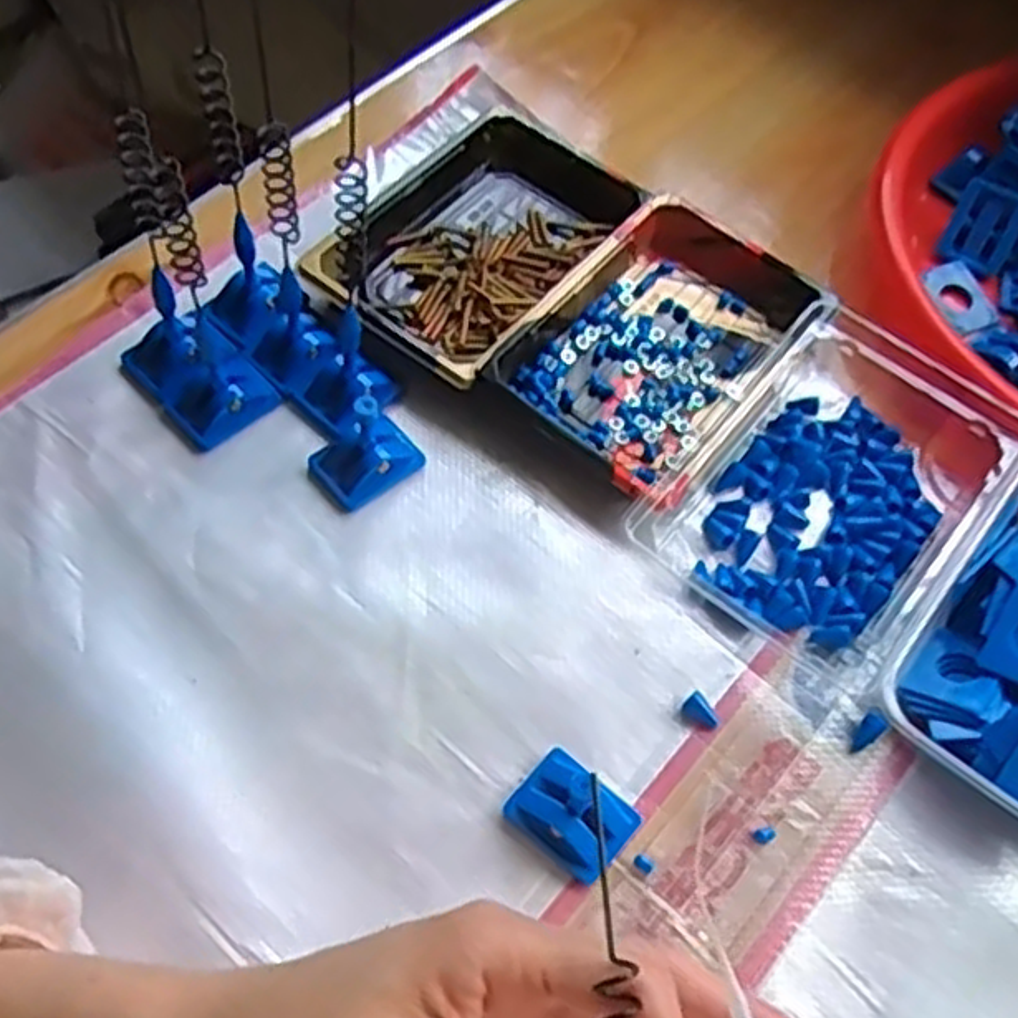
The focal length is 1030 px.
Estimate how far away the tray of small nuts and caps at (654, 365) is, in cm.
49.4
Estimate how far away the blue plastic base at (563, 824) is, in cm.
38.6
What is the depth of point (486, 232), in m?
0.51
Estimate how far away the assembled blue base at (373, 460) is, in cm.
45.3
